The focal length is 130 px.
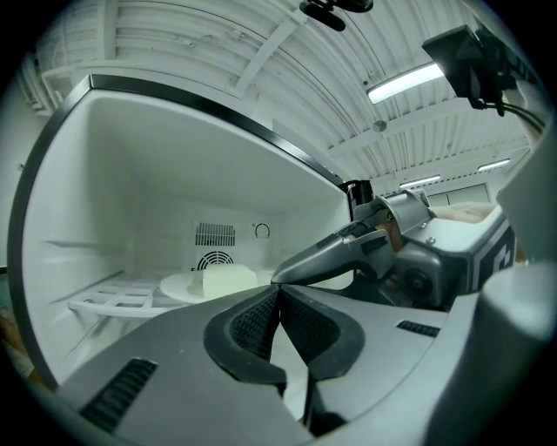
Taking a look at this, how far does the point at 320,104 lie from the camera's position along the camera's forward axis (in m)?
2.509

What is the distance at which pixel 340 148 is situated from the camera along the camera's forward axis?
384.8 cm

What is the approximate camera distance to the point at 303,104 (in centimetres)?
250.7

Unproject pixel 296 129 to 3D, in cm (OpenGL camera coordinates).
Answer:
(40.7, 238.4, -294.9)

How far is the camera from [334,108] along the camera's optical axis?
2.561m

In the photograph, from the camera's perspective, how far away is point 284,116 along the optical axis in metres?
2.665

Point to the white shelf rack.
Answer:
(114,300)

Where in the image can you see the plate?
(188, 285)

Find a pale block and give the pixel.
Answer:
(229, 280)

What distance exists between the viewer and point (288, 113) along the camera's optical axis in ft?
9.018

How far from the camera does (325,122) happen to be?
3035mm

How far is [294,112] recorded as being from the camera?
9.045 feet
